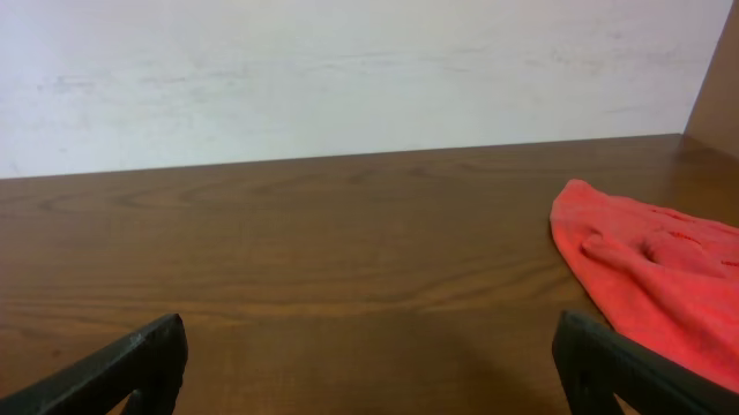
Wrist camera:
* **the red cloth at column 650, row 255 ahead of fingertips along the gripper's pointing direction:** 24.1 cm
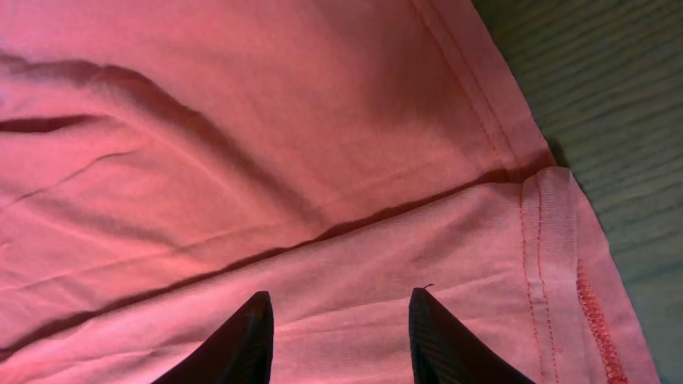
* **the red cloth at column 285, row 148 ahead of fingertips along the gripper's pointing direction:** 8.8 cm
